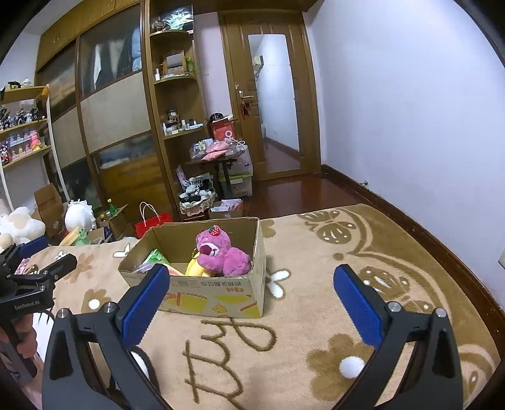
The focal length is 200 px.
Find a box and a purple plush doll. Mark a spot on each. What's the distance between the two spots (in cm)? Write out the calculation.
Box: pixel (237, 296), depth ≈ 25.7 cm
Purple plush doll: pixel (218, 256), depth ≈ 27.3 cm
Gap in the image plane ≈ 6.2 cm
Depth gap = 27.3 − 25.7 = 1.6 cm
Straight-line distance = √(gap in the image plane² + depth gap²) = √(6.2² + 1.6²) = 6.4 cm
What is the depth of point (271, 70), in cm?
164.5
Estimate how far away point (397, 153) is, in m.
0.994
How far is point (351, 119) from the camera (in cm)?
140.0
